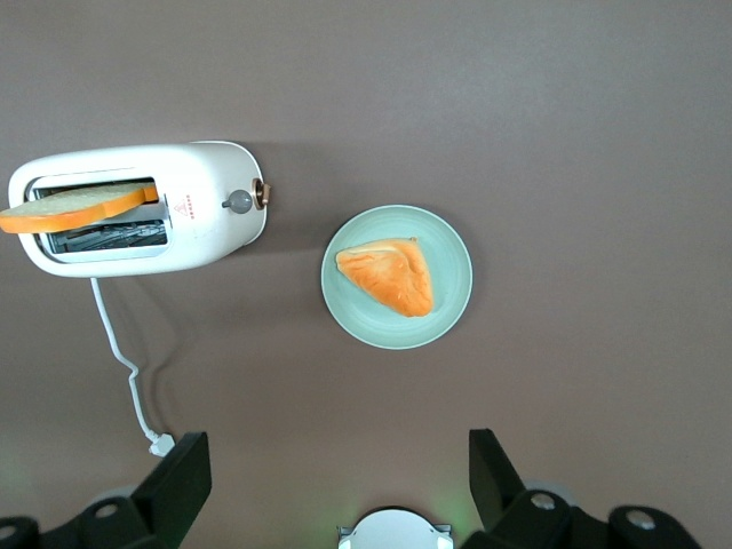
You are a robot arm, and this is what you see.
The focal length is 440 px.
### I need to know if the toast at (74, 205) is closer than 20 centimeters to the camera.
No

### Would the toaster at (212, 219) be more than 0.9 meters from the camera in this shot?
No

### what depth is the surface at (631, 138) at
It's 53.3 centimeters away.

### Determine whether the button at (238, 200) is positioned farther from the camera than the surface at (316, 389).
No

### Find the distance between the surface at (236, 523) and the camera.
Somewhere near 73.9 centimeters.

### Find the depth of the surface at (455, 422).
It's 65.7 centimeters away.

